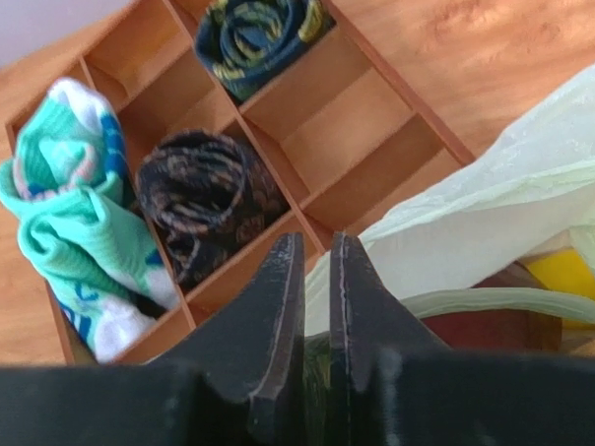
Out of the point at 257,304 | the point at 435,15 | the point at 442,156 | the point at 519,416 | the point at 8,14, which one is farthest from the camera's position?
the point at 8,14

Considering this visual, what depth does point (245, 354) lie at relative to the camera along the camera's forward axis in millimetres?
84

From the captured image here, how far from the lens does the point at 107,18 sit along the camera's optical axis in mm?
585

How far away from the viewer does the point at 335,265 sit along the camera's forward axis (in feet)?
0.418

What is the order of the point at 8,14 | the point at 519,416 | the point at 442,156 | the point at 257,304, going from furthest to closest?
the point at 8,14 > the point at 442,156 > the point at 257,304 > the point at 519,416

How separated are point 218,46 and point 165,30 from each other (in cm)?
11.0

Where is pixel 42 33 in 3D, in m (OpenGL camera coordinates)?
(-0.245, 0.183, -0.606)

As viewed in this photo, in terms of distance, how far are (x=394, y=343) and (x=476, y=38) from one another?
331 millimetres

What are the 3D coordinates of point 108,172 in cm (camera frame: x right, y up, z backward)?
(-11.6, 3.2, -39.4)

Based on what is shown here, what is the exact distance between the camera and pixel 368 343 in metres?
0.087

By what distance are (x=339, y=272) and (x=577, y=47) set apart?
0.287 m

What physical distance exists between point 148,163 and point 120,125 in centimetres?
7.7

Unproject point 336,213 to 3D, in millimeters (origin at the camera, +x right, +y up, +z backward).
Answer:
(22, 6, -357)

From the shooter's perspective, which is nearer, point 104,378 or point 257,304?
point 104,378

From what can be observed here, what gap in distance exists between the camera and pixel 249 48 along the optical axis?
403mm

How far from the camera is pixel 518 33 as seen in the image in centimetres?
36.3

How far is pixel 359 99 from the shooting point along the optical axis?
403mm

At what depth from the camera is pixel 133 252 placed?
1.240 ft

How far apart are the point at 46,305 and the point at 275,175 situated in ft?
0.793

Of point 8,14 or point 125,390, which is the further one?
point 8,14

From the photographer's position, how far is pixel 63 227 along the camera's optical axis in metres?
0.360

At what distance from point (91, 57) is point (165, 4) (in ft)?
0.265

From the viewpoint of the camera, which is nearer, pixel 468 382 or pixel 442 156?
pixel 468 382
